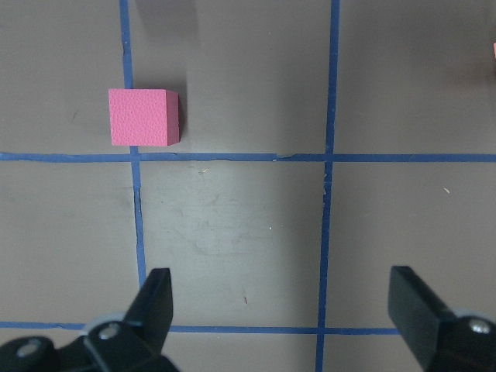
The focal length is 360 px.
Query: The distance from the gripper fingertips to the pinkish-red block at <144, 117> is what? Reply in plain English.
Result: The separation between the fingertips and the pinkish-red block at <144, 117> measures 276 mm.
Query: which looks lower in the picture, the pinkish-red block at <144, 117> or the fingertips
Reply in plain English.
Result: In the picture, the fingertips appear lower than the pinkish-red block at <144, 117>.
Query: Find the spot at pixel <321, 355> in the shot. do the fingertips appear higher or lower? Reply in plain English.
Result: In the shot, the fingertips appear higher than the spot at pixel <321, 355>.
